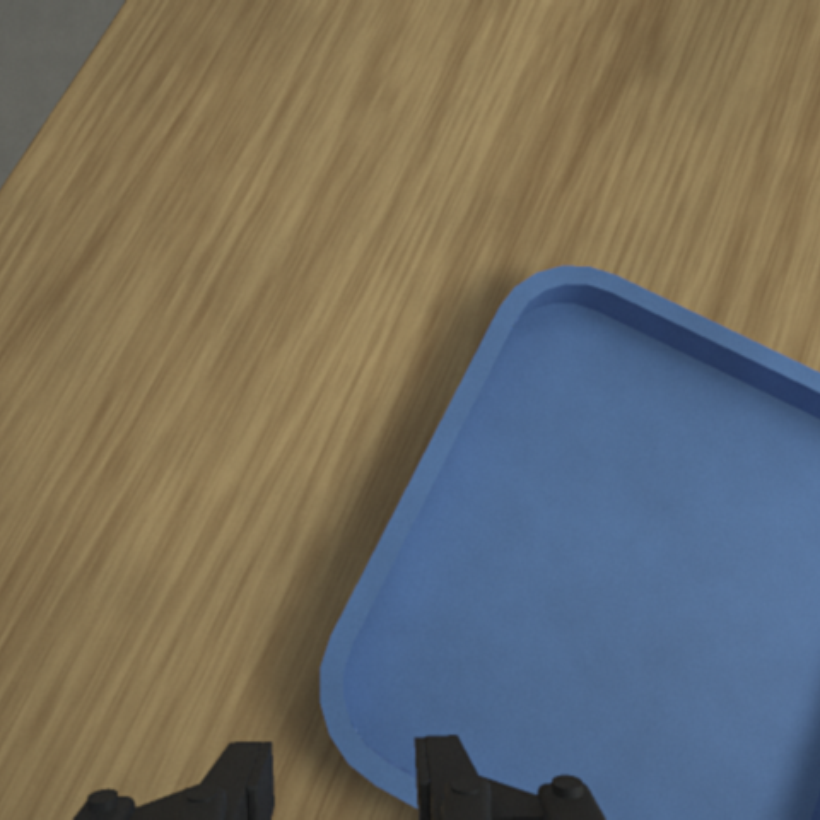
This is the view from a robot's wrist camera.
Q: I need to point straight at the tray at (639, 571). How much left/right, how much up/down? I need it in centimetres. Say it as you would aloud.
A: Right nine centimetres / up one centimetre.
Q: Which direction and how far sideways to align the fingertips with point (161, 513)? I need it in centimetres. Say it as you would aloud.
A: Left seven centimetres.
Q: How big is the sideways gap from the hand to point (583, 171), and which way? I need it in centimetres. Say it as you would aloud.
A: Right eight centimetres.
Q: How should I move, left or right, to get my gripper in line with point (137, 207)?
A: Left.
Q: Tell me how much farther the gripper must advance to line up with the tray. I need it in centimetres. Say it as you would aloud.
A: Twelve centimetres.
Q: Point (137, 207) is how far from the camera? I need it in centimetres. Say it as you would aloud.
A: Thirty centimetres.
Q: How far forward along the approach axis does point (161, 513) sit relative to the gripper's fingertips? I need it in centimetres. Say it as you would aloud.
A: Twelve centimetres.
